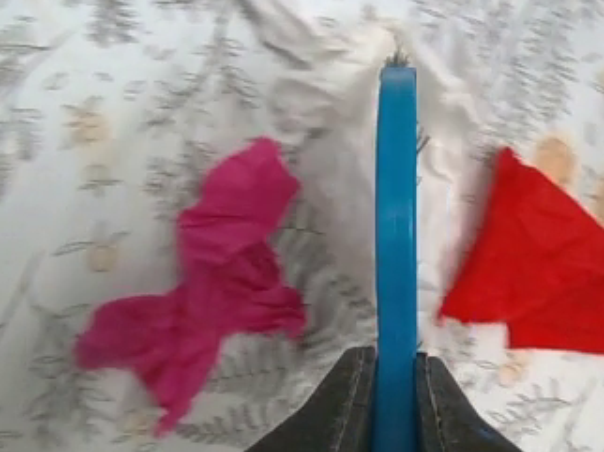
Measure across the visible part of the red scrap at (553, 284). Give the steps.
Real size: about 6.1 cm
Edge pixels: (530, 350), (581, 206)
Apparent size = sqrt((581 - 530)^2 + (350 - 206)^2) = 153 px
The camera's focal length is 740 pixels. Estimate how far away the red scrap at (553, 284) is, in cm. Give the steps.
Distance = focal length * real size / apparent size = 740 * 6.1 / 153 = 29.5 cm
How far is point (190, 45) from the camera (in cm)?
24.3
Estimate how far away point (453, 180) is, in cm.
26.4
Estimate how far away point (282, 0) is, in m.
0.252
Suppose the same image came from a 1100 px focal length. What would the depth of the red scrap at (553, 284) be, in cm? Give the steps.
Distance = focal length * real size / apparent size = 1100 * 6.1 / 153 = 43.9 cm
